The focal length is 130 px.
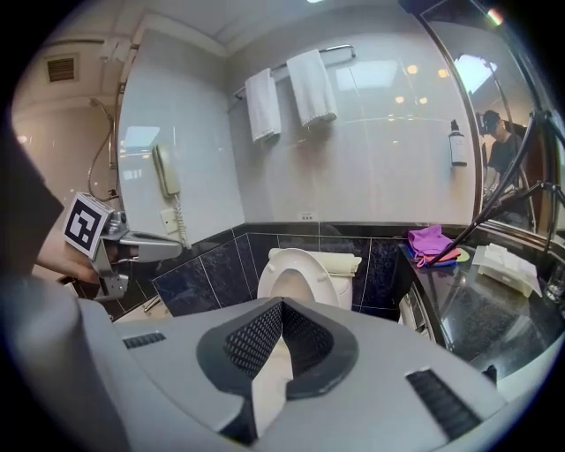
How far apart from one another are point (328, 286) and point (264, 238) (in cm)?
47.0

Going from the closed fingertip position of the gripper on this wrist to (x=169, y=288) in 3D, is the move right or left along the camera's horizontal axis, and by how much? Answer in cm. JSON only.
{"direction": "left", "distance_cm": 46.6}

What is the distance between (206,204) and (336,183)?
60.2 centimetres

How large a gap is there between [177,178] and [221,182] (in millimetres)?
266

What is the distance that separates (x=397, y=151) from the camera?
0.359 m

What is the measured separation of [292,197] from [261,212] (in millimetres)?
208

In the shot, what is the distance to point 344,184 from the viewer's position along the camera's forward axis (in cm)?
49.6

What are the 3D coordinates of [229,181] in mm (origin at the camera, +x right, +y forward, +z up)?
(-309, 698, 276)

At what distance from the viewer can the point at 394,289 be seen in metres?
0.486

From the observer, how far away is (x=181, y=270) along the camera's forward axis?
48.0cm

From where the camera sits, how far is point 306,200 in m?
0.593

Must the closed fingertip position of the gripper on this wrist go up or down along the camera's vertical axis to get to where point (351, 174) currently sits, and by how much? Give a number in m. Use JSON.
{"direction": "up", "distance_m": 0.273}

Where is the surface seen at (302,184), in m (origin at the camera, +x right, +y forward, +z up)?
(0.083, 0.579, 0.204)

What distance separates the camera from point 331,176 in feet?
1.670

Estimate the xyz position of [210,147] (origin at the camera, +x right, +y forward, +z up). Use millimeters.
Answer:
(-378, 574, 425)

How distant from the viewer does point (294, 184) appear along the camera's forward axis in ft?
1.948

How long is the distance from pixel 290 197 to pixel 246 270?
549 mm

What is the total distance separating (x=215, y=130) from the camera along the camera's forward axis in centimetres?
58.2

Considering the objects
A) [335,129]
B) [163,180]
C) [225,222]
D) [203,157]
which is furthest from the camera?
[225,222]

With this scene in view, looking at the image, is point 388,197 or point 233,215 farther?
point 233,215

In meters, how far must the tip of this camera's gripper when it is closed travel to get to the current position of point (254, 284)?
0.897

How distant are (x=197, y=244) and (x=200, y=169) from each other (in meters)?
0.352

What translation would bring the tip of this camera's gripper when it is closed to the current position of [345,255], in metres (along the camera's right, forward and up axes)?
(0.272, 0.431, -0.056)

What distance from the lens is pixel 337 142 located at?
17.81 inches

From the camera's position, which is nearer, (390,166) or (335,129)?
(390,166)

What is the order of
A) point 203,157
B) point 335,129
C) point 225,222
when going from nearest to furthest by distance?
point 335,129, point 203,157, point 225,222

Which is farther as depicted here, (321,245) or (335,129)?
(321,245)
